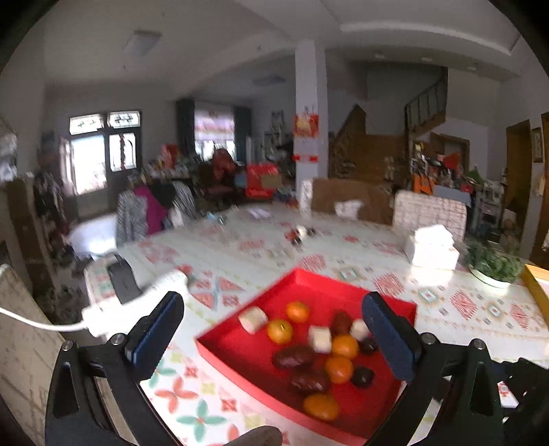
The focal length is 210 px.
The range from the camera to the red tray at pixel [347, 292] is 0.33 m.
The 3D distance between the surface at [182, 135] and the red tray at pixel [347, 292] comes to 5.69 m.
Going straight from the surface at [248, 129] to the surface at [280, 128] covers 1.29 m.
In the real scene, the surface at [303, 74] and the surface at [301, 113] are separated by 0.61 m, point to point.
Looking through the camera, the surface at [96, 221] is about 3.26 m away.
Between the surface at [301, 113] and the surface at [280, 128], the object deeper in the scene is the surface at [280, 128].
In the real scene, the surface at [96, 221] and the surface at [310, 131] are separated by 4.38 m, point to point.
